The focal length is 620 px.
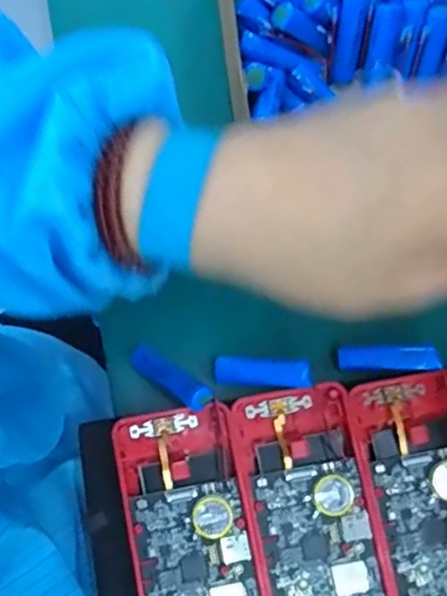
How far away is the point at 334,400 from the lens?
0.329 meters

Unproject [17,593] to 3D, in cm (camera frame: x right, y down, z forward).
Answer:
(-7.7, 11.1, 21.9)

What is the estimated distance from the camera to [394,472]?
32.5cm

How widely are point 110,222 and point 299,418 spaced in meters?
0.158

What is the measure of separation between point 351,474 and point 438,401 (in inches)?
2.48

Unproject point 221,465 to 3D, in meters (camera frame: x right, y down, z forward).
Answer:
(-0.002, 0.088, 0.318)

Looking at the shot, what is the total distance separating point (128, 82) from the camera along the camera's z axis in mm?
233

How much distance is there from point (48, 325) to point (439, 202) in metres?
0.342

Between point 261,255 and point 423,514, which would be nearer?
point 261,255

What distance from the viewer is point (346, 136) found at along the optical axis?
238mm

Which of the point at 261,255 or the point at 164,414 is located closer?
the point at 261,255

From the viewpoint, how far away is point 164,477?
12.39 inches

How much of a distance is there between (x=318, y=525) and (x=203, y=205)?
0.182 meters

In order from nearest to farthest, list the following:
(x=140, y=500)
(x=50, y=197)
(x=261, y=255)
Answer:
(x=50, y=197), (x=261, y=255), (x=140, y=500)

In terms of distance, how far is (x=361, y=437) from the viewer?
33.0cm

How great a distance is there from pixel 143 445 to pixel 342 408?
0.107 m

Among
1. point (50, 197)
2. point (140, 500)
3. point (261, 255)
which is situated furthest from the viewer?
point (140, 500)

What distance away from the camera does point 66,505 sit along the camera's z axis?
31.1cm

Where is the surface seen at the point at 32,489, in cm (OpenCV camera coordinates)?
(-9.8, 9.8, 30.5)

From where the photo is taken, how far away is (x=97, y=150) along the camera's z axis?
0.747ft

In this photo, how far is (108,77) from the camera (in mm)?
229

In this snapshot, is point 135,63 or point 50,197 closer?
point 50,197

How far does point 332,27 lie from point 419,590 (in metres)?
0.306
